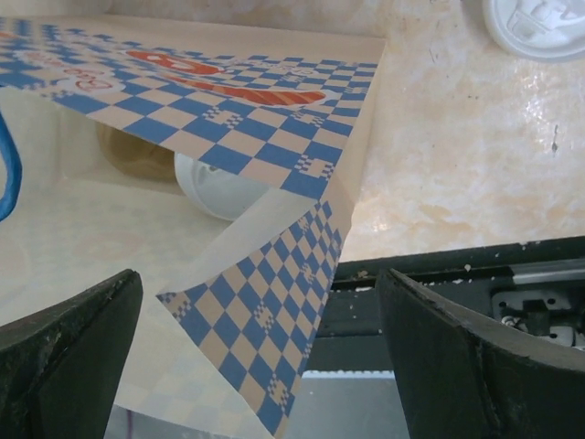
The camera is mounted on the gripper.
What's the depth to the spot at (190, 283) in centimetres? Return JSON.
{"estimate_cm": 14.9}
How much farther from the viewer is the spot at (347, 319) than the spot at (269, 363) in centimetres? Return JSON.
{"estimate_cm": 29.1}
From where the camera sits, does the spot at (492, 97) lie nearer than the spot at (111, 282)? Return JSON.
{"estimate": false}
Guess how far the spot at (532, 188) is from the lens. Give it in centimetres. Return JSON.
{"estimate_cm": 35.3}
Roughly how far is the spot at (347, 319) from the spot at (111, 282) in the actual scene in centimetres? Return JSON.
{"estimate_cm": 37.3}
How far is the spot at (532, 188) located from the spot at (190, 283) in centimetres? Return JSON.
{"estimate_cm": 32.4}
Tell me the distance between the spot at (269, 363) and the spot at (496, 109). Give it in centimetres. Return JSON.
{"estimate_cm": 28.6}
Find the distance between the spot at (496, 109) and the camera. Give it in centimetres. Return JSON.
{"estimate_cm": 33.3}
